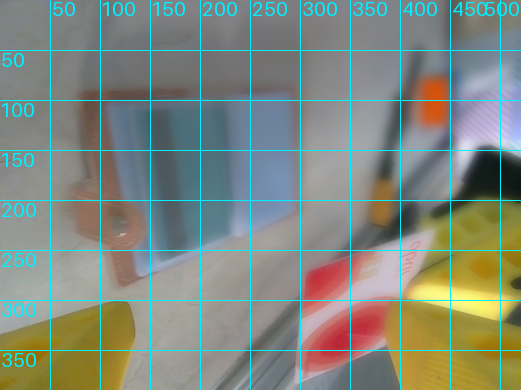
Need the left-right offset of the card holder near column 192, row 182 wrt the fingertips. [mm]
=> Around 38 millimetres left.
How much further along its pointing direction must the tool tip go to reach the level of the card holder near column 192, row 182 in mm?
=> Roughly 106 millimetres ahead of the tips.
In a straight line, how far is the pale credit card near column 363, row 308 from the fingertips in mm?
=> That's about 59 millimetres.
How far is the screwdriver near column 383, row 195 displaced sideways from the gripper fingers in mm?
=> 147 millimetres right or so.
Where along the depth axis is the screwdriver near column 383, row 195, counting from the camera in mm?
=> 370 millimetres, roughly.
